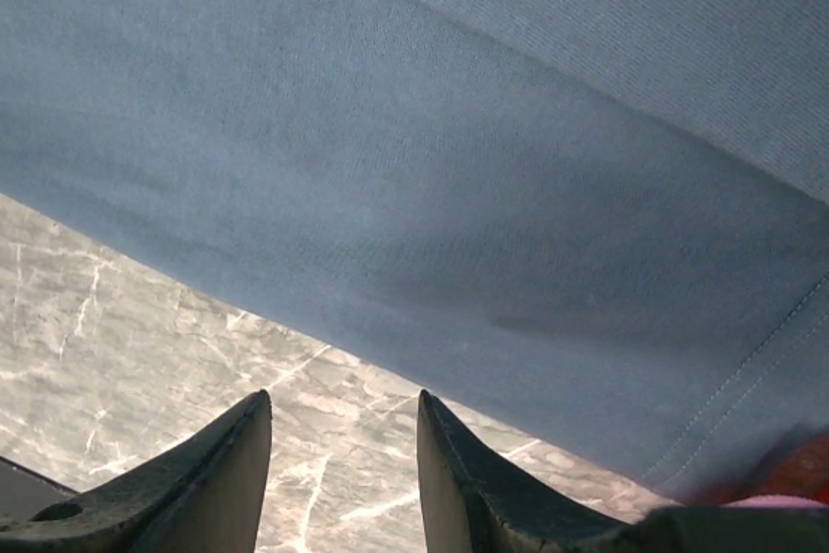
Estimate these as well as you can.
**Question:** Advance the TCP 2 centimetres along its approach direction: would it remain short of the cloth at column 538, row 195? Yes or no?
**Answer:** yes

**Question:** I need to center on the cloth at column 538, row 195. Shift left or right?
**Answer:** right

